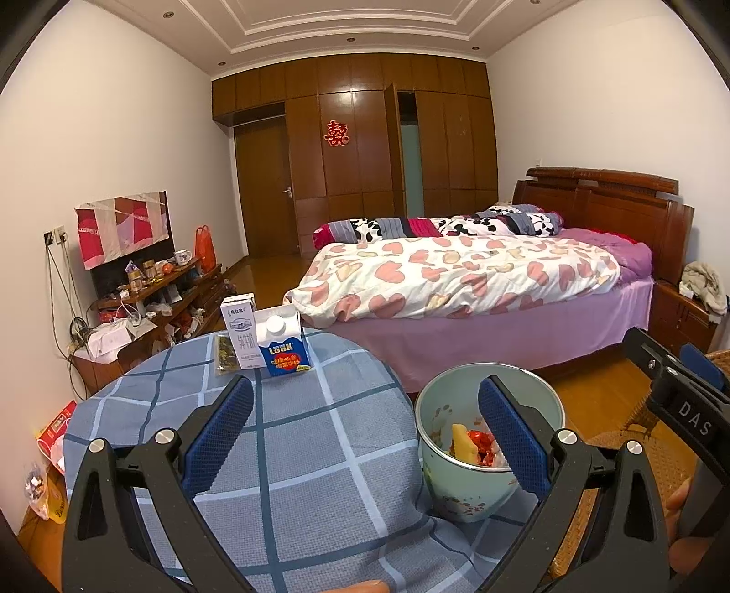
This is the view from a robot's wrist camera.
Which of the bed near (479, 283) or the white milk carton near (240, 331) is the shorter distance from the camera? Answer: The white milk carton is closer.
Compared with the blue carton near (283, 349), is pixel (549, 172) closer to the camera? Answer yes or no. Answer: No.
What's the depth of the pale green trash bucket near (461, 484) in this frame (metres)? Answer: I'd say 0.288 m.
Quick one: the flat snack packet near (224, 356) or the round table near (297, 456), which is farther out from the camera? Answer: Farther: the flat snack packet
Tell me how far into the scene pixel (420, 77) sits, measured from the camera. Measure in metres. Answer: Looks like 2.726 m.
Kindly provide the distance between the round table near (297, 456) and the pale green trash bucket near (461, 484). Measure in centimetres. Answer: Straight line: 20.9 cm.
